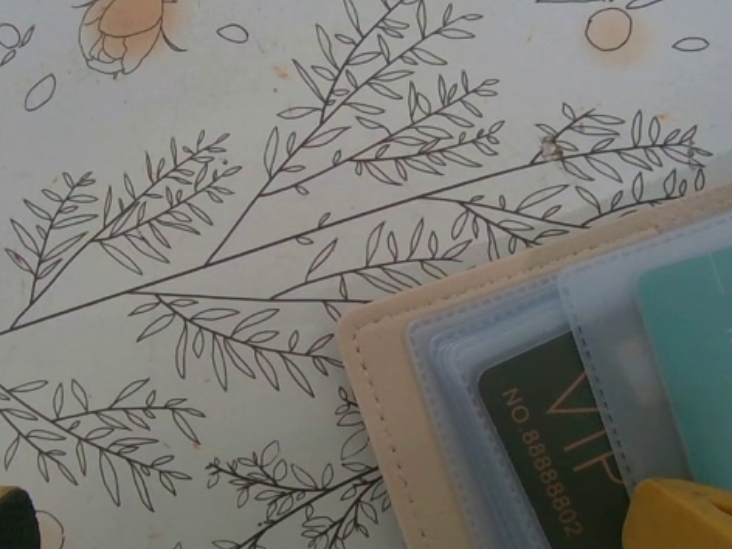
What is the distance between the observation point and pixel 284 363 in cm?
11.2

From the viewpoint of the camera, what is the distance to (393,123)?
115mm

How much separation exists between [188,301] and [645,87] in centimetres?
9.3

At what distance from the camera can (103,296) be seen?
0.370 feet

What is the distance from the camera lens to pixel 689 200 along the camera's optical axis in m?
0.112

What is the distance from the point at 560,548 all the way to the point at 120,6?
126 millimetres

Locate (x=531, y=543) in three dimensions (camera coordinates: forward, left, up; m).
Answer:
(0.099, -0.027, -0.043)

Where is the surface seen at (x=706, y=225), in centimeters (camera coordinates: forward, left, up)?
(10.6, -5.6, 0.8)

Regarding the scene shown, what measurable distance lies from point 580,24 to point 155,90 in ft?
0.265

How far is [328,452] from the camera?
11.0 centimetres

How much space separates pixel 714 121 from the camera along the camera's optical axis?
115 mm

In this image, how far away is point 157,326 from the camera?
0.368ft

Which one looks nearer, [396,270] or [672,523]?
[672,523]

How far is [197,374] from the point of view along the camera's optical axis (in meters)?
0.112

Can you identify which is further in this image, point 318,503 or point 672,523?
point 318,503

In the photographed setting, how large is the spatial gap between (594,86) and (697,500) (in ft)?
0.235

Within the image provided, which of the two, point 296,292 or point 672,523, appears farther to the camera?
point 296,292

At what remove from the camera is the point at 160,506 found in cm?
11.0

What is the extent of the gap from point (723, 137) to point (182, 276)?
0.333 feet

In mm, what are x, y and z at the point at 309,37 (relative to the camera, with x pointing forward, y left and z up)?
(116, 11, 45)

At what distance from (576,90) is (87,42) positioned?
0.094 meters
